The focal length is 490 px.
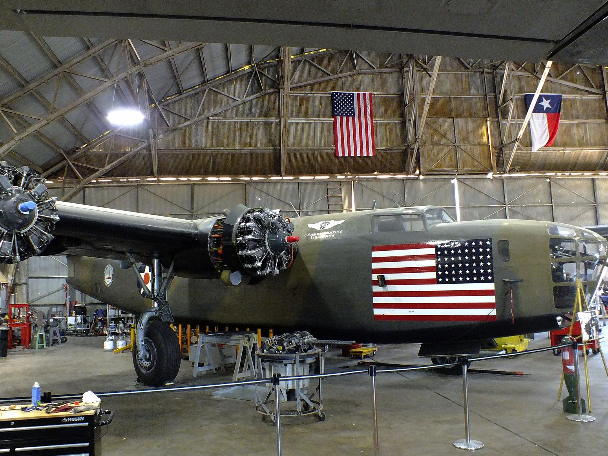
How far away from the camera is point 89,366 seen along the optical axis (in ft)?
46.0

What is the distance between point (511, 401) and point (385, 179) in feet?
71.6

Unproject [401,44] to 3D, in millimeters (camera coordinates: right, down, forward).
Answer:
(407, -770, 2053)

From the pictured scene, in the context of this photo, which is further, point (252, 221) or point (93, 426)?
point (252, 221)

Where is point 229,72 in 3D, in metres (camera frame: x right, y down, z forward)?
(-4.45, -9.22, 28.85)

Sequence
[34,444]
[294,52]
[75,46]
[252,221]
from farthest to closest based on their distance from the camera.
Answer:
[294,52] > [75,46] > [252,221] > [34,444]

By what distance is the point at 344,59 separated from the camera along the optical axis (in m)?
30.6

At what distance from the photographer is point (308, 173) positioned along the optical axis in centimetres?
2971

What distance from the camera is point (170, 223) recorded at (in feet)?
32.7

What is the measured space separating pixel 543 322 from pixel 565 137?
27.2 m

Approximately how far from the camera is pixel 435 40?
200cm

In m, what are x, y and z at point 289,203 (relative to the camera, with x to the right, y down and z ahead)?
(-0.88, -1.44, 28.67)

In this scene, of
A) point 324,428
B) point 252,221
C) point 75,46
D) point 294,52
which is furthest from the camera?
point 294,52

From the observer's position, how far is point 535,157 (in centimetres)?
3130

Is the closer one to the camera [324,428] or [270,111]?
[324,428]

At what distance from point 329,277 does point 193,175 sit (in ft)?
67.1

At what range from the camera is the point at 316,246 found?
34.4 feet

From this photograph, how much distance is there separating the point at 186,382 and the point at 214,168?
19.2 meters

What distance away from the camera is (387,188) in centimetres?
2976

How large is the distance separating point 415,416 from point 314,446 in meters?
2.20

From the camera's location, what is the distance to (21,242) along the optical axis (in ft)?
22.0

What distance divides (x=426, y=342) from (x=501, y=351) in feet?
17.8

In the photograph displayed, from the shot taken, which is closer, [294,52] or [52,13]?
[52,13]
